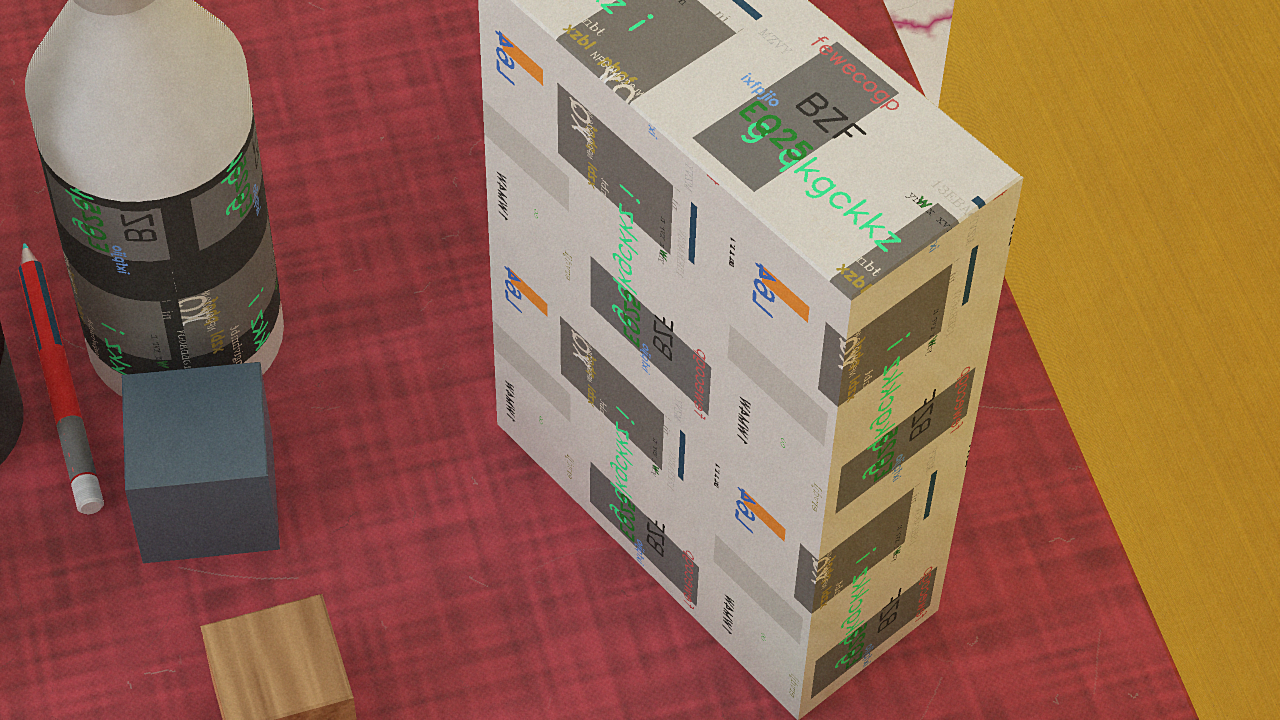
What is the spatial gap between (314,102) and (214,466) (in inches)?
7.68

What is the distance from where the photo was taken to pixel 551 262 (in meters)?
0.841

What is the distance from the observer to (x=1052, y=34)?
153.3 cm

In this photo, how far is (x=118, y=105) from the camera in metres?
0.838

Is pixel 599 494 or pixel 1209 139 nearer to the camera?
pixel 599 494

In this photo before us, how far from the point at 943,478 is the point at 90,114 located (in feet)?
0.904

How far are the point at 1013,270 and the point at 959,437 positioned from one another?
879mm

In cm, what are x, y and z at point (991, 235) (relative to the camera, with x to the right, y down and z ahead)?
(9.2, -3.3, 74.3)

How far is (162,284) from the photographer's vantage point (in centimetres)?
89.5

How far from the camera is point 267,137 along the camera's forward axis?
102.3cm

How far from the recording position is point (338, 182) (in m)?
1.011

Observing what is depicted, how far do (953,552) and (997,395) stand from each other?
66 millimetres

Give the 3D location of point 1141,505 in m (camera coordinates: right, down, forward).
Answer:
(0.275, 0.080, 1.552)

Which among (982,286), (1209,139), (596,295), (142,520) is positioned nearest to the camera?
(982,286)

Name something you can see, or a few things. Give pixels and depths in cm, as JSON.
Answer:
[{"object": "cube", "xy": [199, 462], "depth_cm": 88.7}]

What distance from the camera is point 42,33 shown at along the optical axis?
105.1cm

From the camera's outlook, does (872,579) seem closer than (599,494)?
Yes

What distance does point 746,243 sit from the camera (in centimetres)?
73.6
